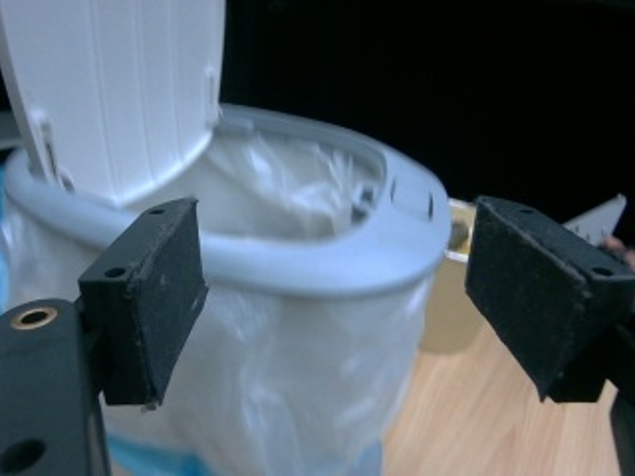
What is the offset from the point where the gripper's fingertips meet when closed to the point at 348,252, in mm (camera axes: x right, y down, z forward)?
(5, 4, 51)

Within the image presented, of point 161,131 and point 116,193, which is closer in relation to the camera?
point 116,193

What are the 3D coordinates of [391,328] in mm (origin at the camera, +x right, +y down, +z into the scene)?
(29, 36, 172)

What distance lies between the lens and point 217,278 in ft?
0.491

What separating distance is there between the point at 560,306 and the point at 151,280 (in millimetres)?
74

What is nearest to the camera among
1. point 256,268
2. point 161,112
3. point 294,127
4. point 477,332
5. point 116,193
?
point 256,268

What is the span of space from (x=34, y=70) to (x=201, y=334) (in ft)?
0.377

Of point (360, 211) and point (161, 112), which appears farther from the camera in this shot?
point (161, 112)

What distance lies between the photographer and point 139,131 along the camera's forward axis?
9.04 inches

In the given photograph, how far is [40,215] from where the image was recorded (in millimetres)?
159

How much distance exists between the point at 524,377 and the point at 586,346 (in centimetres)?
46.3

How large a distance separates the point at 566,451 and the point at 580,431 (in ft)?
0.117

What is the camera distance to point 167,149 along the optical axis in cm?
25.9

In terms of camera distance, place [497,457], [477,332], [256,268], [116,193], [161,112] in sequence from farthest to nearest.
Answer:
[477,332] > [497,457] > [161,112] > [116,193] > [256,268]

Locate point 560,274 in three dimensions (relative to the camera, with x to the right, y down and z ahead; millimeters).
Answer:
(43, 7, 77)

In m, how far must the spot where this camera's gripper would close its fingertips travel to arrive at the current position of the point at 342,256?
0.049

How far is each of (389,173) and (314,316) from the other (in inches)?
4.25

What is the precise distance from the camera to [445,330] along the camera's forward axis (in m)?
0.469

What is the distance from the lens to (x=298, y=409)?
0.172 metres

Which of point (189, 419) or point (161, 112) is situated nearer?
point (189, 419)

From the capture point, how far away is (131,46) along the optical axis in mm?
210

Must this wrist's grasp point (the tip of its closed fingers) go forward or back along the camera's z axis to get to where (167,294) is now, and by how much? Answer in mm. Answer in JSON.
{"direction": "back", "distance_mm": 26}

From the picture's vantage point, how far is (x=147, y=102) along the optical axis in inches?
9.11

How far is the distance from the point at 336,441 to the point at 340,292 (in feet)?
0.239

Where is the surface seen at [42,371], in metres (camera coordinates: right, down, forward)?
(-0.038, 0.019, 0.058)

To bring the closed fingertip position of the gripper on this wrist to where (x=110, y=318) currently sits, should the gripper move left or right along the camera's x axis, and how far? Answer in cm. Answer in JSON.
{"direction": "left", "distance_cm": 4.2}

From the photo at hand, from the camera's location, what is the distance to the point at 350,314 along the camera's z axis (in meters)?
0.158
